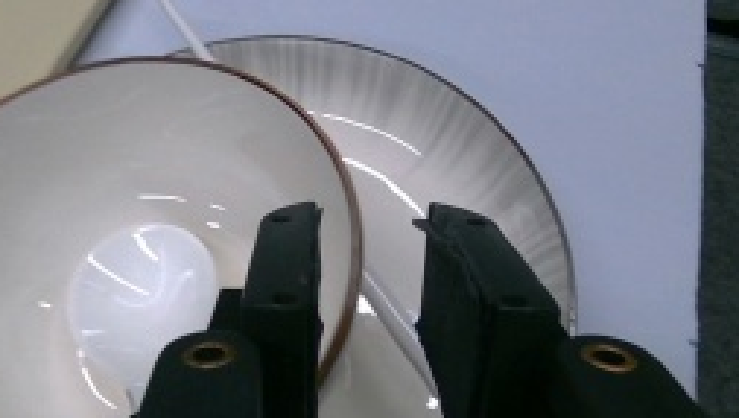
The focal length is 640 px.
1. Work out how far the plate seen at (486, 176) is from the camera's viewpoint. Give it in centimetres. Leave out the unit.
27.1
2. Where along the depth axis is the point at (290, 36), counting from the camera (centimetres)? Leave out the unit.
30.0
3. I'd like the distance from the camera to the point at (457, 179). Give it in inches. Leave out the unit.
10.8
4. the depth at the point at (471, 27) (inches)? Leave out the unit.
12.7
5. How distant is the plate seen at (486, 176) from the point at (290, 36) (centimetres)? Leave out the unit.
11.3
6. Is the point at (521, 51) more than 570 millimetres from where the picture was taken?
no
